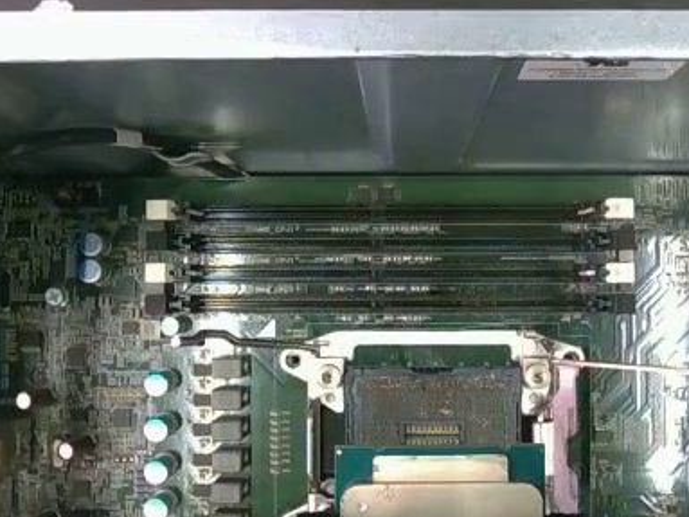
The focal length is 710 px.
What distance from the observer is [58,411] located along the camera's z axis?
25.2 centimetres

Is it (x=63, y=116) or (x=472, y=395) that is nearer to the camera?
(x=63, y=116)

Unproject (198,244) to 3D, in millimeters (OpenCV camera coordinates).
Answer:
(-49, -5, 245)

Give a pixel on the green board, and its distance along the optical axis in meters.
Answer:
(671, 332), 0.235 meters

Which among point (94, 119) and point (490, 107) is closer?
point (490, 107)

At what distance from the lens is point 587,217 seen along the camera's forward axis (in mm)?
234

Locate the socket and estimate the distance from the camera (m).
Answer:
(429, 409), 0.238 m

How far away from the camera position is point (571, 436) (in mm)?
232

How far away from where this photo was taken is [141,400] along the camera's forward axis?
0.250 metres

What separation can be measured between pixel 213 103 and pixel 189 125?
0.031 m

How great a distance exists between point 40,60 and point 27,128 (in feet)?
0.333

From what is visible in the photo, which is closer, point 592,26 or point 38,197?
point 592,26

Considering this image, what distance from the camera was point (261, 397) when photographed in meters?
0.246

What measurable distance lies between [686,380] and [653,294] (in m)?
0.032

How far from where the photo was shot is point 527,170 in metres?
0.236

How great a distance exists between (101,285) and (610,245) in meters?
0.173

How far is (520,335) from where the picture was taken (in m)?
0.238

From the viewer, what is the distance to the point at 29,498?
25.2 cm

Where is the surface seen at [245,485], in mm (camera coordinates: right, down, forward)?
(-33, 77, 245)
